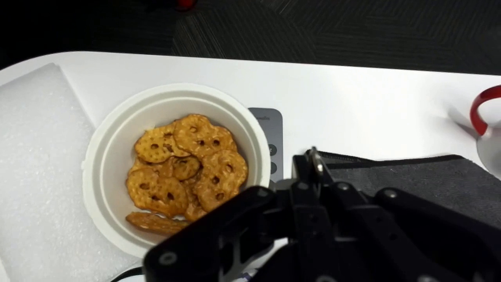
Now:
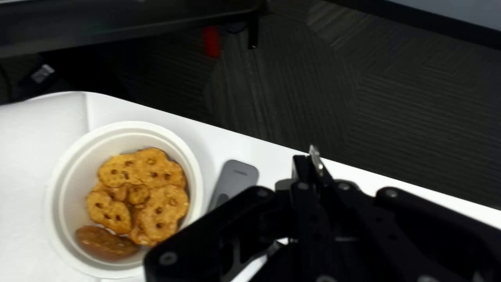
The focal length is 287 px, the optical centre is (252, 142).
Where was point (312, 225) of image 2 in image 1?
on the gripper
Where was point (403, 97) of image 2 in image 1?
[357, 47]
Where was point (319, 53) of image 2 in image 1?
[269, 22]
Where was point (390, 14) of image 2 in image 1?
out of view
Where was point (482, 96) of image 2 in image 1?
[423, 32]
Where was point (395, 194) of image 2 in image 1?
on the gripper
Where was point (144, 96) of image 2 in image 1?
hidden
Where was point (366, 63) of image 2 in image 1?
[316, 23]
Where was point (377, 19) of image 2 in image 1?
out of view
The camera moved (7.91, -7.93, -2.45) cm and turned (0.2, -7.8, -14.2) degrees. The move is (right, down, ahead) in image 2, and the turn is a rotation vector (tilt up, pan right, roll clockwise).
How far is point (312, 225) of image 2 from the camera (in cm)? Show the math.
Match in image 1: it moves with the camera, so can't triangulate
Depth: about 9.4 cm
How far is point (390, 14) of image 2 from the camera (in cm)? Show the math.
Match in image 1: out of view, so can't triangulate
Depth: about 136.3 cm
